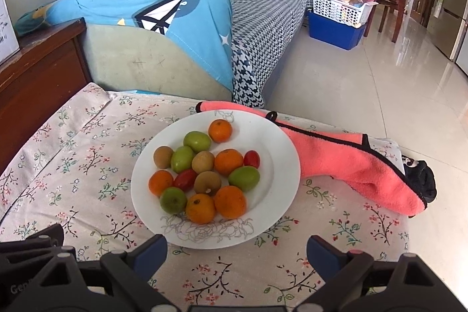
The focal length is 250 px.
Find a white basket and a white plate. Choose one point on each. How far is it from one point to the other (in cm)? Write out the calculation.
White basket: at (333, 9), depth ≈ 126.2 cm
White plate: at (253, 132), depth ≈ 33.2 cm
Offset across the image ≈ 123.2 cm
Depth offset = 126.2 - 33.2 = 93.0 cm
Straight-line distance = √(offset across the image² + depth offset²) = √(123.2² + 93.0²) = 154.4 cm
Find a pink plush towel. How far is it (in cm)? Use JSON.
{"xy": [344, 156], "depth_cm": 27.7}
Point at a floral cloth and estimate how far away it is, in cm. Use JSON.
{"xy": [70, 176], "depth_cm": 31.5}
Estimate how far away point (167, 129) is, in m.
0.345
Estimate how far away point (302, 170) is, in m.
0.292
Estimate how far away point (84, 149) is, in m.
0.352
